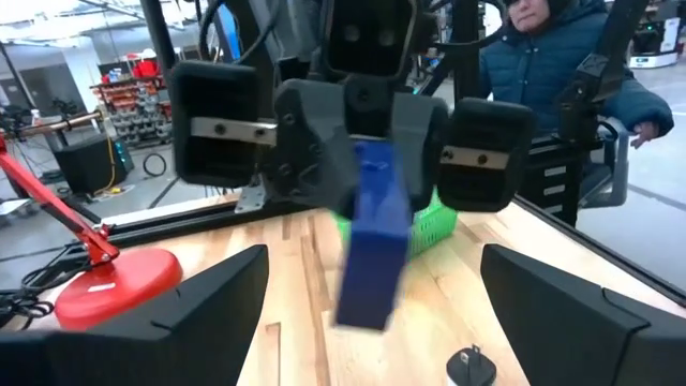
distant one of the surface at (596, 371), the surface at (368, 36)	The surface at (368, 36).
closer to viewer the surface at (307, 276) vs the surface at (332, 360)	The surface at (332, 360).
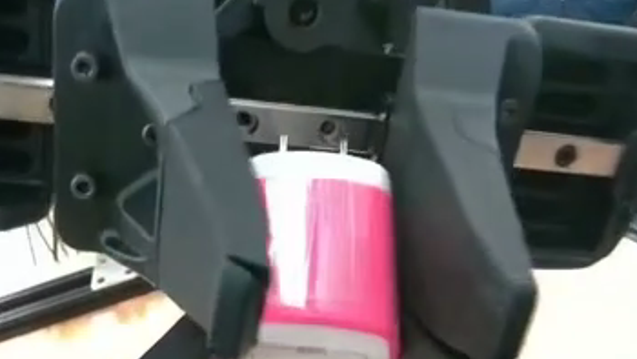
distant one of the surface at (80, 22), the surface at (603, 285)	The surface at (603, 285).
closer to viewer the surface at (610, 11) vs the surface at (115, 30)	The surface at (115, 30).
